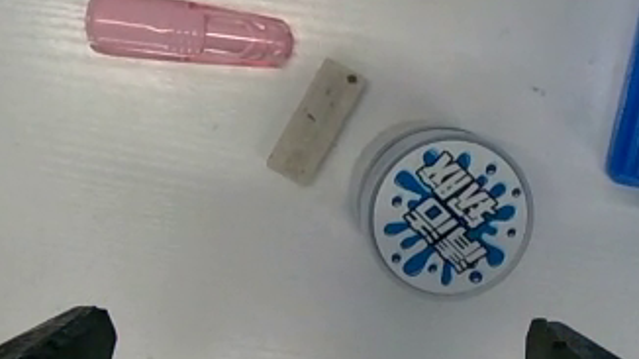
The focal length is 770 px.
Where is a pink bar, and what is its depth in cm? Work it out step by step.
Pixel: (130, 22)
Endpoints: (87, 18), (291, 50)
Apparent span = √((291 − 87)² + (50 − 18)²) = 206 px
Physical span ≈ 8.5 cm
Depth = focal length × physical span ÷ apparent span = 770 × 8.5 ÷ 206 = 31.8 cm
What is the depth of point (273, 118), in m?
0.343
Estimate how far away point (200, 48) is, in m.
0.324
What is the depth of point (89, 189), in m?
0.344
